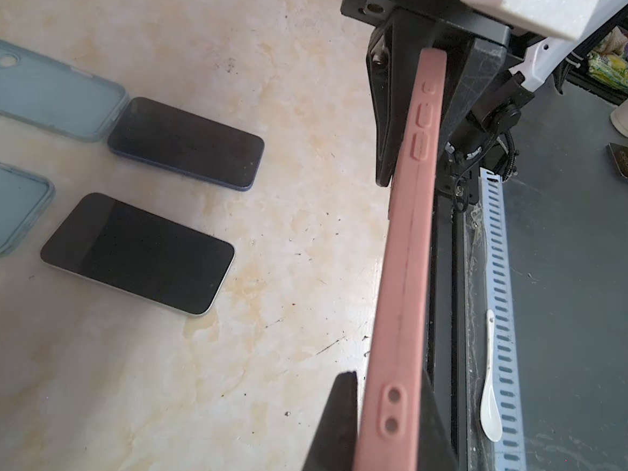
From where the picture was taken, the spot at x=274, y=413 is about 34.5 centimeters away.
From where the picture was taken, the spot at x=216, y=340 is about 35.7 centimeters away.
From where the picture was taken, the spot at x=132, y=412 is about 32.6 centimeters away.
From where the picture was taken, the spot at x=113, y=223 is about 37.0 centimeters away.
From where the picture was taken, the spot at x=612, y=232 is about 53.1 centimeters away.
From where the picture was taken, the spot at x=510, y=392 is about 39.3 centimeters away.
